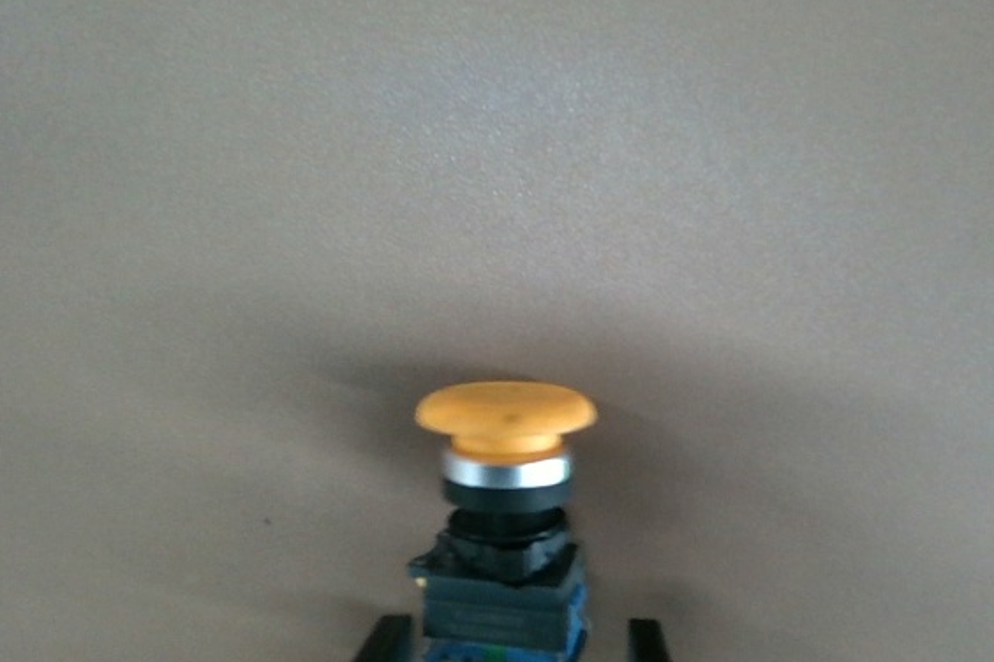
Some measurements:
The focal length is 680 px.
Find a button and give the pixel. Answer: [506, 567]
